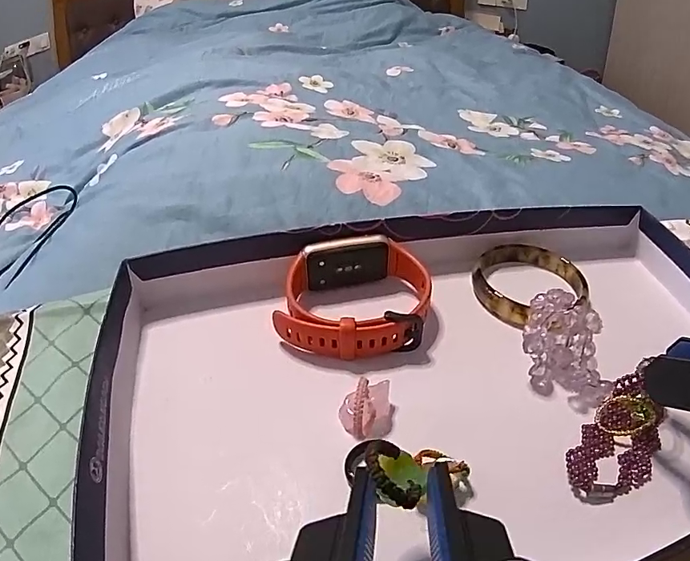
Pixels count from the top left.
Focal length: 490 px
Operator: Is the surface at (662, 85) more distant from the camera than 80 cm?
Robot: yes
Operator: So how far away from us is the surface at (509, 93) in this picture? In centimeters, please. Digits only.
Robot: 94.2
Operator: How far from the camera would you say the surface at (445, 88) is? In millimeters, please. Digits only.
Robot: 938
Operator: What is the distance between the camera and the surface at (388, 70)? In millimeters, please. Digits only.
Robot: 1039
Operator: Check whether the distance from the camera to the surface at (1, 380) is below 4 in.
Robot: no
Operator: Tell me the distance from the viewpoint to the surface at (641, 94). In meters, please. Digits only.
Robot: 1.992
